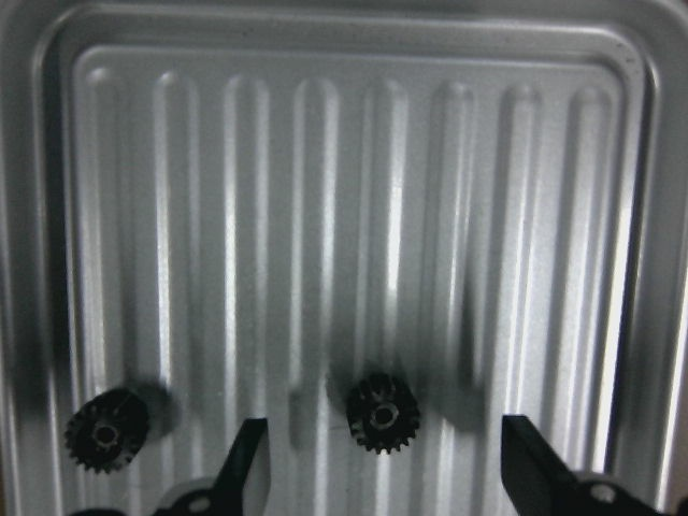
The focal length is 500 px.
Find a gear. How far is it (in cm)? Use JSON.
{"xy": [383, 414], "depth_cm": 15.4}
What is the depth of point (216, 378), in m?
0.159
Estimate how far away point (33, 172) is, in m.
0.148
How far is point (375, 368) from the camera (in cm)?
16.2
